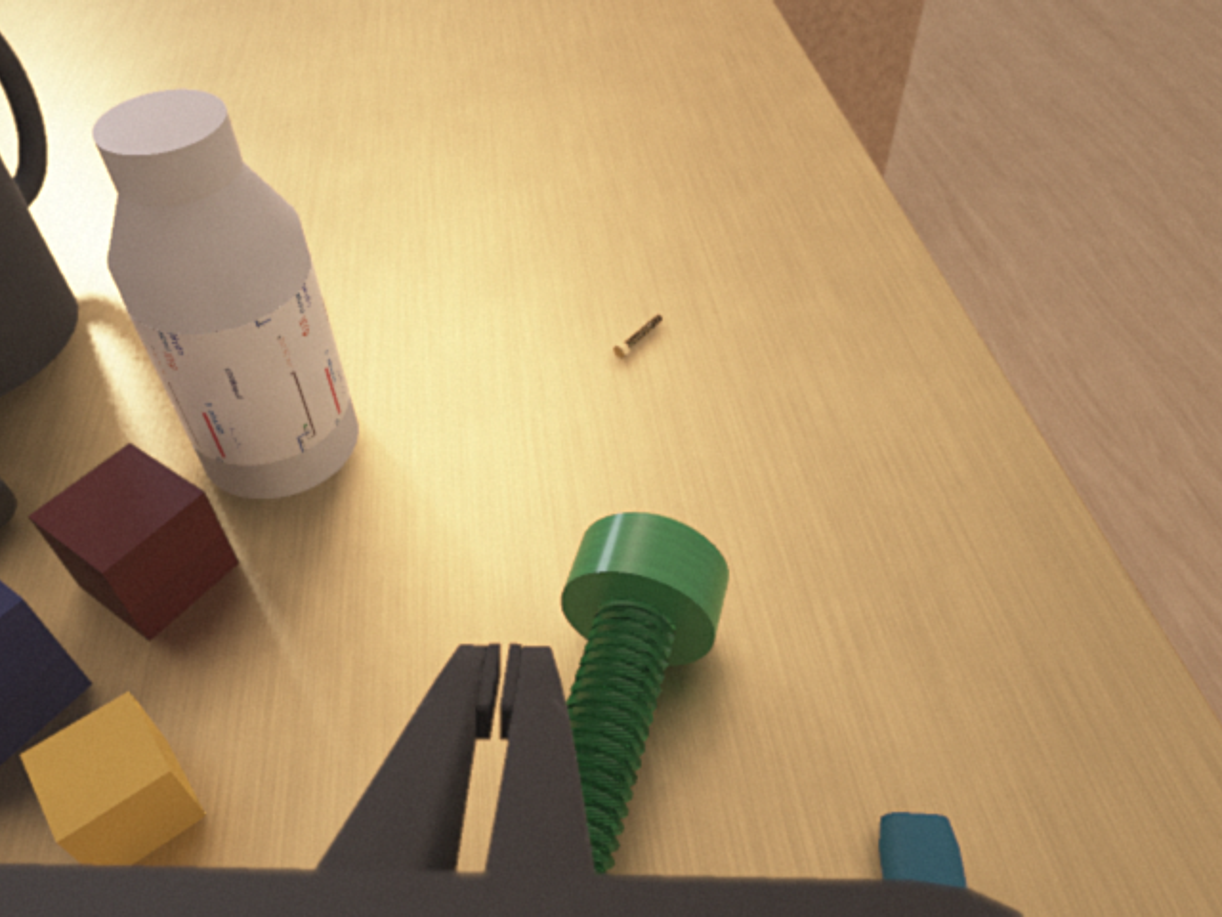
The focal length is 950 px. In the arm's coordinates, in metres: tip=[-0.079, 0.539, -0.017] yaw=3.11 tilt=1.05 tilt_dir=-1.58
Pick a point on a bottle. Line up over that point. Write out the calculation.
Bottle: at (224, 297)
Where the gripper would land if lowered vertically: (538, 856)
Offset right in the picture: about -0.078 m
Offset up in the picture: about 0.113 m
Picture right, in the arm's axes = (cos(yaw), sin(yaw)) = (cos(3.11), sin(3.11)) = (-1.000, 0.032)
Picture up, in the arm's axes = (-sin(yaw), cos(yaw)) = (-0.032, -1.000)
Move = offset right * picture right + offset up * picture up = -0.078 * (-1.000, 0.032) + 0.113 * (-0.032, -1.000) = (0.074, -0.115) m
Target = tip + move = (-0.079, 0.539) + (0.074, -0.115) = (-0.005, 0.424) m
Distance to move = sqrt(0.074^2 + (-0.115)^2) = 0.137 m
Already lined up (within 0.02 m)? 0.137 >= 0.02, so no
